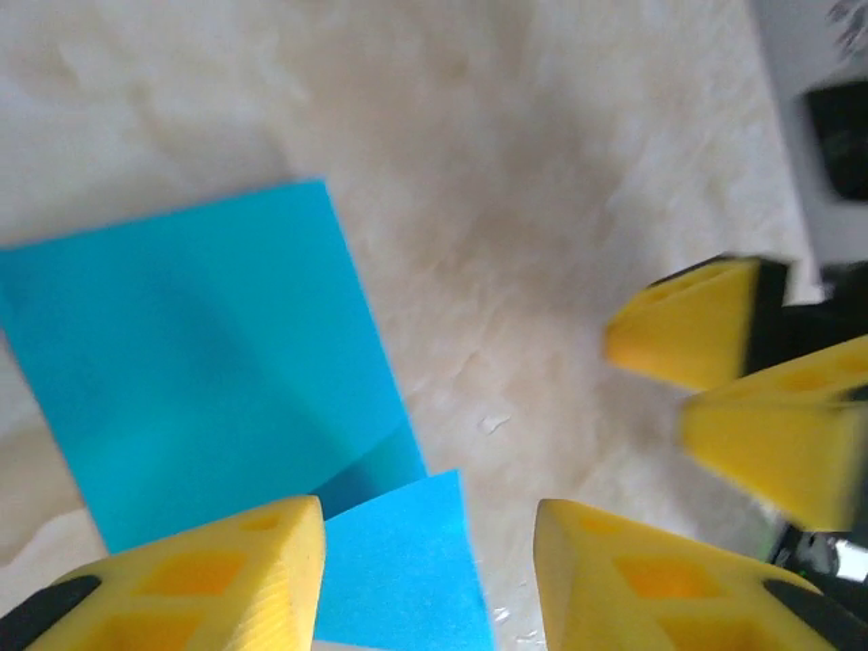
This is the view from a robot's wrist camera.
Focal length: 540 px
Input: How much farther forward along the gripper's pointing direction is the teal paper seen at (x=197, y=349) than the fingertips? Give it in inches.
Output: 2.6 in
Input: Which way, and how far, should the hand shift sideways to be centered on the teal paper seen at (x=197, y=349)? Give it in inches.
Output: 2.6 in to the left
